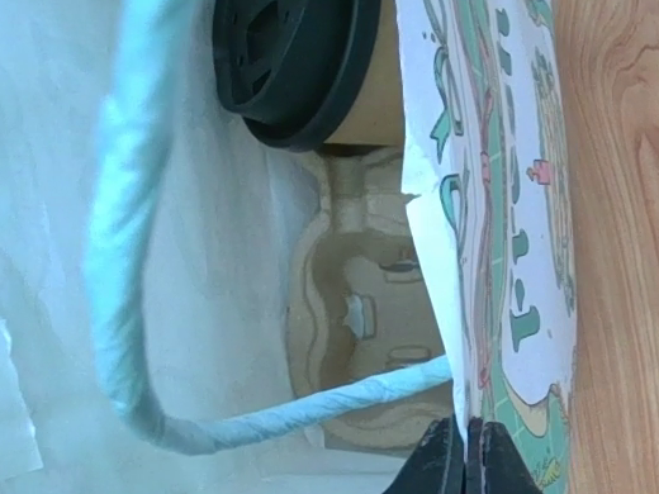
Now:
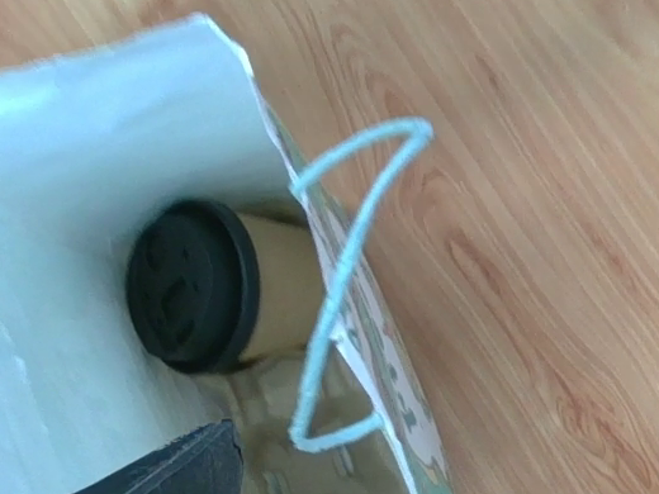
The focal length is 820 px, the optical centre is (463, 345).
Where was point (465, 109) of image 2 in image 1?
out of view
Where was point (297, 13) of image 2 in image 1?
out of view
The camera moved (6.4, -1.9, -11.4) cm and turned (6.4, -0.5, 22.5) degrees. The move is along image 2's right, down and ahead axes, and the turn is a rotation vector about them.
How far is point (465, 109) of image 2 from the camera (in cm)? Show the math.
In image 1: out of view, so can't triangulate
Estimated depth ~ 54.4 cm
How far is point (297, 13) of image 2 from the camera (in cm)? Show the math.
In image 1: out of view, so can't triangulate
Estimated depth ~ 53.6 cm
